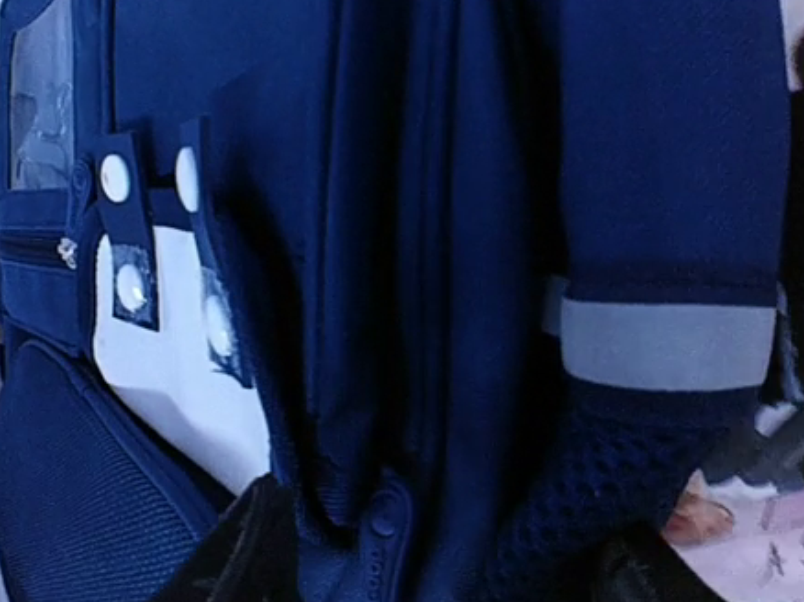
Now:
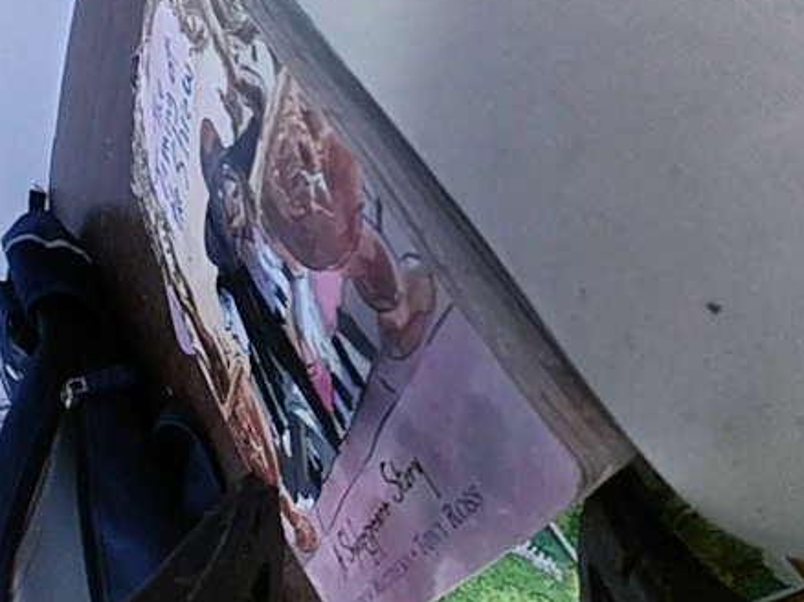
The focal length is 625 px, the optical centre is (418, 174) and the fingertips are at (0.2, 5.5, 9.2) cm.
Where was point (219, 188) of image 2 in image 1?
out of view
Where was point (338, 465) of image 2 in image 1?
out of view
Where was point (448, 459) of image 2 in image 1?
out of view
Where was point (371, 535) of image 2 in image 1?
out of view
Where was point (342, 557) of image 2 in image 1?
[785, 559]
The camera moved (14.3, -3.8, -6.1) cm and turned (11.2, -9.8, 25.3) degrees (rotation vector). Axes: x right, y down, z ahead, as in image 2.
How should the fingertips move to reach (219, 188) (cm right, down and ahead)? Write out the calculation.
In image 1: out of view, so can't triangulate
Depth by eye ~ 15.1 cm
Right of the camera ~ -5.0 cm
Down from the camera ~ 0.3 cm
Offset = (right, down, depth) - fingertips = (-5.0, 0.3, 15.1) - (0.2, 5.5, 9.2) = (-5.2, -5.2, 5.9) cm
Between the fingers? no
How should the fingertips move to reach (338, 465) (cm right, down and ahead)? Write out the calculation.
In image 1: out of view, so can't triangulate
Depth by eye ~ 11.8 cm
Right of the camera ~ -1.6 cm
Down from the camera ~ 6.0 cm
Offset = (right, down, depth) - fingertips = (-1.6, 6.0, 11.8) - (0.2, 5.5, 9.2) = (-1.8, 0.5, 2.6) cm
Between the fingers? no
